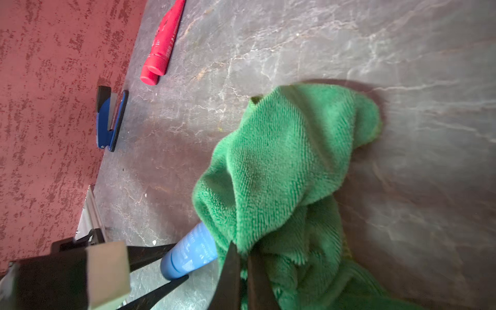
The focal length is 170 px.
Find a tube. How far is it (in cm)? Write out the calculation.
Position in the image: (188, 255)
Endpoints: (179, 241), (195, 269)
Size in pixels = sqrt((195 - 179)^2 + (269 - 241)^2) = 32 px
Physical size: about 3.0 cm
Depth = focal length * physical size / size in pixels = 170 * 3.0 / 32 = 15.9 cm
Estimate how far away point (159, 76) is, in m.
0.353
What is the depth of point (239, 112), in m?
0.193
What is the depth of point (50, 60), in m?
0.444
